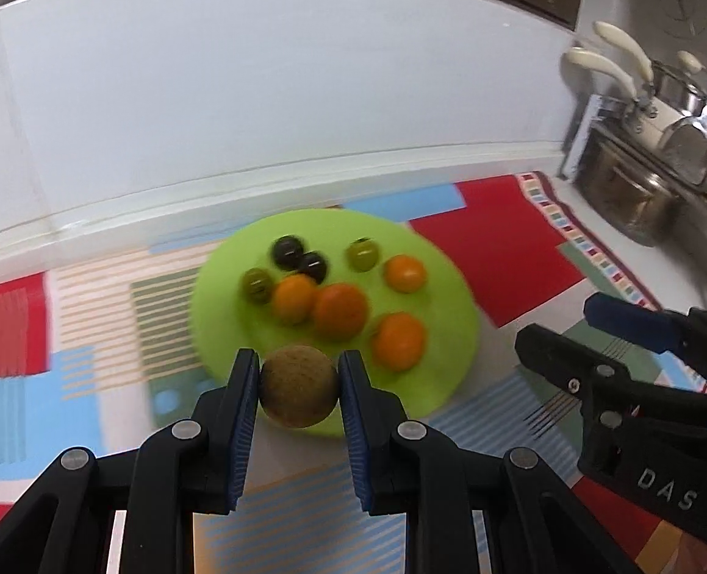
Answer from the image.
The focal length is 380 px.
Input: How much further away from here is pixel column 585, row 54 than pixel column 348, row 1?
Output: around 13 centimeters
Input: At what distance from the camera does pixel column 505, row 232 appear?
Output: around 41 centimeters
Input: How far does pixel column 136, row 180 lie from the point of view of this shot?
Output: around 26 centimeters
Input: Please report the distance between the lens and pixel column 310, row 106.
Output: around 30 centimeters
Input: How far is pixel column 14, row 379 from where the picture was taken?
Output: around 19 centimeters
Input: the depth at pixel column 301, row 435?
Output: around 22 centimeters
